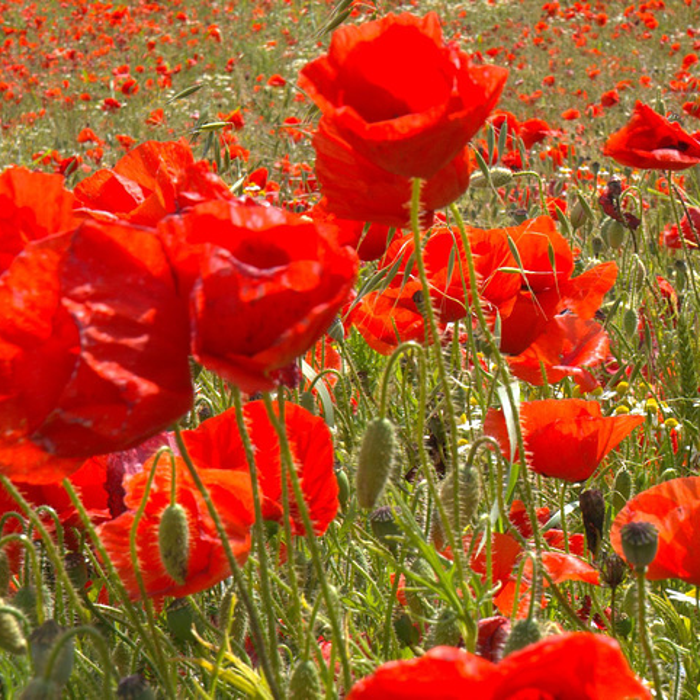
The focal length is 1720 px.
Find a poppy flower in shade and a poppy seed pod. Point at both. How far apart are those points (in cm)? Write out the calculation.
Poppy flower in shade: pixel (77, 352), depth: about 37.0 cm
Poppy seed pod: pixel (375, 461), depth: about 40.8 cm
Offset across the image: about 6.9 cm
Depth offset = 40.8 - 37.0 = 3.8 cm
Straight-line distance = sqrt(offset across the image^2 + depth offset^2) = sqrt(6.9^2 + 3.8^2) = 7.9 cm
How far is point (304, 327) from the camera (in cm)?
34.8
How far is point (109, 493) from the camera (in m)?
0.507
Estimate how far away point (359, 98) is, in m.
0.422
